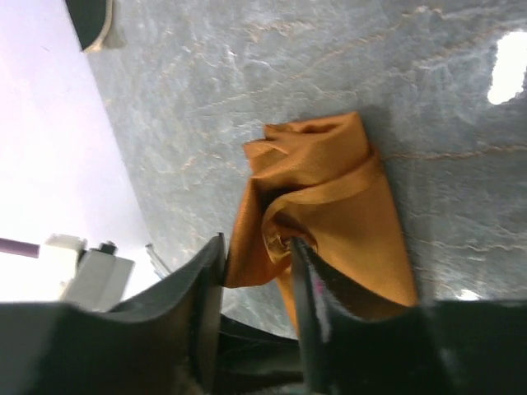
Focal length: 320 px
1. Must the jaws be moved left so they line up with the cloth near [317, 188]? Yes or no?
No
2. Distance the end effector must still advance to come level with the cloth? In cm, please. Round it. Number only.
1
